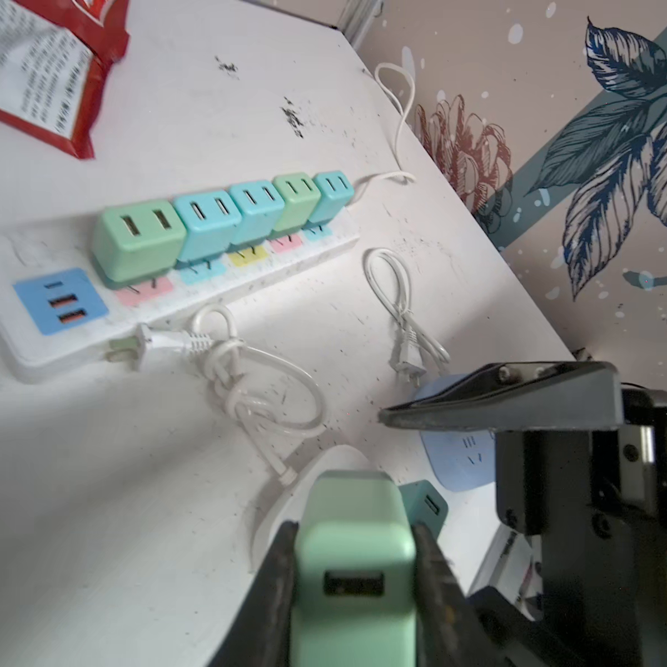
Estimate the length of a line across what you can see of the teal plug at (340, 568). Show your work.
Real size ≈ 2.4 cm
Opposite edges: (298, 568), (413, 568)
Apparent size = 413 - 298 = 115 px
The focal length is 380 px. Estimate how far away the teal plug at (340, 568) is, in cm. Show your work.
Depth = focal length × real size / apparent size = 380 × 2.4 / 115 = 7.9 cm
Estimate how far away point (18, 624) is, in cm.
17.0
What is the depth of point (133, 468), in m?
0.220
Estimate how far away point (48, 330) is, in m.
0.201
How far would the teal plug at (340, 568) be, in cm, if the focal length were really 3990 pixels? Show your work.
Depth = focal length × real size / apparent size = 3990 × 2.4 / 115 = 83.3 cm
